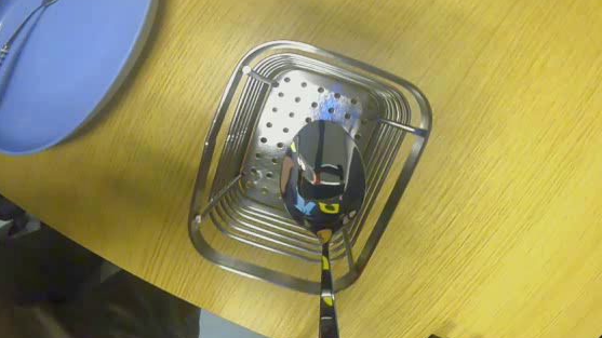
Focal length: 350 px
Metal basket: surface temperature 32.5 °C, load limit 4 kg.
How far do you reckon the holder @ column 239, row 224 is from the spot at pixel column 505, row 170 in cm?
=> 19.5
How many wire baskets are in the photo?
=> There is one wire basket.
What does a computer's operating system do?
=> An operating system manages the computer's hardware and lets other programs run on it.
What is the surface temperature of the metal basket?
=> The surface temperature of the metal basket is 32.5 °C.
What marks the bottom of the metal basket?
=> The bottom of the basket is dotted with small round holes.
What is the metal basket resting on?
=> It is resting on a wooden-looking table.
